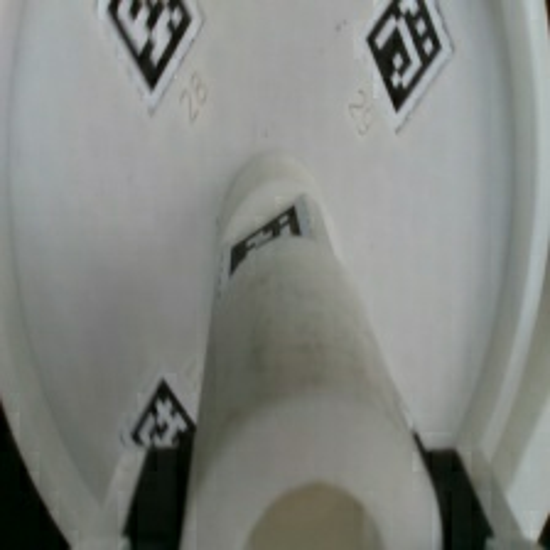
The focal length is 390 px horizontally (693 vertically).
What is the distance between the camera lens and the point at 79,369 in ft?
0.500

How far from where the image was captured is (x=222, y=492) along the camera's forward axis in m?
0.063

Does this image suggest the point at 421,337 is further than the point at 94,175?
Yes

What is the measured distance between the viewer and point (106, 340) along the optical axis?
15.1 centimetres

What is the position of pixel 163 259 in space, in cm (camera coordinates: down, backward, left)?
(-0.2, -14.7, 4.4)

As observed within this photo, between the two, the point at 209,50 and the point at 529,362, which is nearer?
the point at 209,50

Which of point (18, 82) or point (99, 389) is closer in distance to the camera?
point (18, 82)

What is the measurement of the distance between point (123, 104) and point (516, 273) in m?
0.153

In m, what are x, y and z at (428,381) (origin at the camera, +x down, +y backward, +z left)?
(0.027, -0.168, -0.064)

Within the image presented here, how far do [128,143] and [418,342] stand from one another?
0.402 feet

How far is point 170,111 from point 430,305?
111 millimetres

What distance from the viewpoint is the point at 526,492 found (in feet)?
0.514

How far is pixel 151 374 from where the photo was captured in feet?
0.511

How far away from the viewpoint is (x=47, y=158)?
0.137m

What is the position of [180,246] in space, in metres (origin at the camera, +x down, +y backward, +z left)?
(-0.005, -0.147, 0.037)

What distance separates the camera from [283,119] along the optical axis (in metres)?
0.141

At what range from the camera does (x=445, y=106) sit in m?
0.145

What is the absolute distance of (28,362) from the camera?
148 mm

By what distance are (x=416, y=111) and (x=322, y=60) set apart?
0.122 feet

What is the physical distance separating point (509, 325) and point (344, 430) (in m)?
0.126
